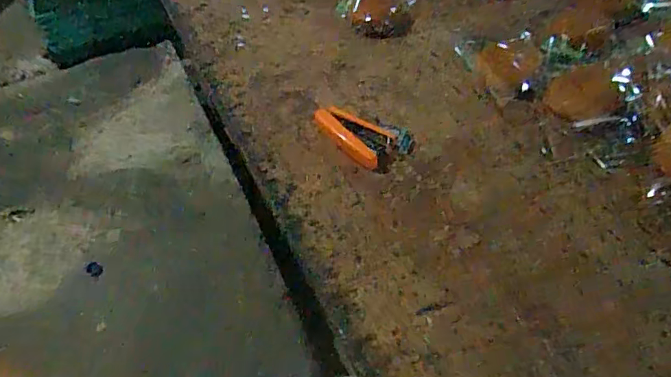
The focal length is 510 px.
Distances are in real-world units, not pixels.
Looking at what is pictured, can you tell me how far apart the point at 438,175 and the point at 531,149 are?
0.108 meters

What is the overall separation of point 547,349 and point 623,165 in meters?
0.222

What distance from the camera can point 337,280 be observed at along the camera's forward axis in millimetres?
457

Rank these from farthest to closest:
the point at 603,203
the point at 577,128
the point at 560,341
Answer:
the point at 577,128 > the point at 603,203 > the point at 560,341

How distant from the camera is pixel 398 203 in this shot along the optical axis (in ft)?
1.681

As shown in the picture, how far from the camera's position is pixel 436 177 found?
53.3 centimetres

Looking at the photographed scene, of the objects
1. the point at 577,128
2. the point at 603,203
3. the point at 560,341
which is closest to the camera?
the point at 560,341

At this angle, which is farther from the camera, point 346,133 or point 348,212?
point 346,133

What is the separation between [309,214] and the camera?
50.5cm

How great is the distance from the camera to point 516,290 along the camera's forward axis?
44.2cm

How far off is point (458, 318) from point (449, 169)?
0.171m

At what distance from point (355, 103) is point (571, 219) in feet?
0.906

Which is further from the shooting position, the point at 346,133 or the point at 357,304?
the point at 346,133

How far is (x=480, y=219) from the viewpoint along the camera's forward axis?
0.496 m

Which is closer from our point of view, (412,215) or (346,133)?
(412,215)

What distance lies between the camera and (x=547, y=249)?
0.466m

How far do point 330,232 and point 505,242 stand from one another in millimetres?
165

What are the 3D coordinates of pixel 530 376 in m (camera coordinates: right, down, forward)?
(0.152, 0.147, 0.396)

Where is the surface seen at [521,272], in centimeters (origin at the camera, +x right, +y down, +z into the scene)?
(16.6, 7.5, 45.3)

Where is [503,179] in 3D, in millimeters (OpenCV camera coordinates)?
(175, -9, 526)

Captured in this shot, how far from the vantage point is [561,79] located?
576 millimetres

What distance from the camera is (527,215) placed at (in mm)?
491
